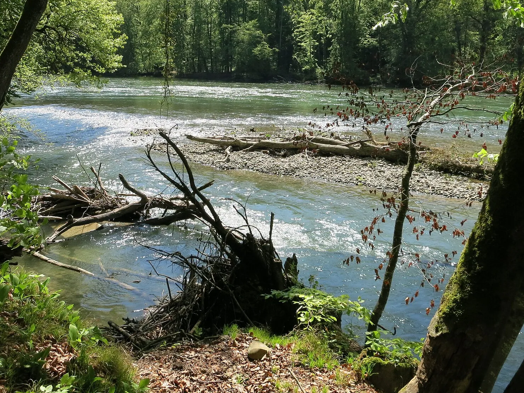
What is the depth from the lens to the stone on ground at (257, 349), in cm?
457.8
